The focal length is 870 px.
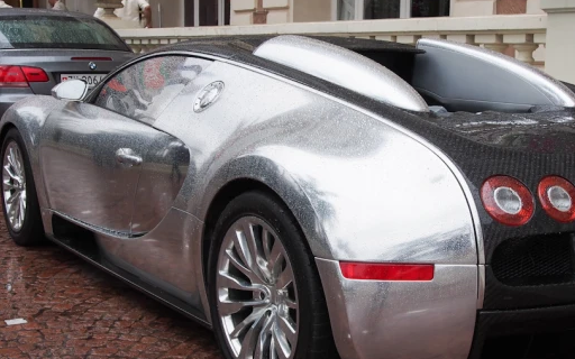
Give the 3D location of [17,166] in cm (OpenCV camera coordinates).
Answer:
(-158, -8, 524)

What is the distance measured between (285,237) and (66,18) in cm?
645

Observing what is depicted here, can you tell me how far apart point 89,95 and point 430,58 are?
182cm

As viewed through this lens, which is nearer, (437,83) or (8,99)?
(437,83)

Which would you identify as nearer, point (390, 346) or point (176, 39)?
point (390, 346)

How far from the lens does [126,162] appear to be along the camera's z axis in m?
3.86

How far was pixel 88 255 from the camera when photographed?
14.3 ft

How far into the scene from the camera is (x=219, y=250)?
10.5 ft

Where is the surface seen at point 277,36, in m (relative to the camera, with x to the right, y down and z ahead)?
(-0.04, -0.62, 3.73)

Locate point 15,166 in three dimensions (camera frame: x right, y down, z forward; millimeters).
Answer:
(-1606, -79, 5280)

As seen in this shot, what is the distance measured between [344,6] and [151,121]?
879 cm

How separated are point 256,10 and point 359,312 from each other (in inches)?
427

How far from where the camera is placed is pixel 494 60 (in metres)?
3.86

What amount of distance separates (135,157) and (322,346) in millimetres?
1442

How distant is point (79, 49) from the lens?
8.09 meters

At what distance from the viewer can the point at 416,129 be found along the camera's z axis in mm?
2751

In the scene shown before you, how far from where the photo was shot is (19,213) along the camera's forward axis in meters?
5.29

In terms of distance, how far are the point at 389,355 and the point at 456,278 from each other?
0.31 meters

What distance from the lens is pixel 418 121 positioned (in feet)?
9.25

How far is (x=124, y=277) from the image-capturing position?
13.1 feet

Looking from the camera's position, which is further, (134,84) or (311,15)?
(311,15)

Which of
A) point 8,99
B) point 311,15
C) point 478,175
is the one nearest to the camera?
point 478,175

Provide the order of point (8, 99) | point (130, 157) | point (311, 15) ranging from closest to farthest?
point (130, 157), point (8, 99), point (311, 15)
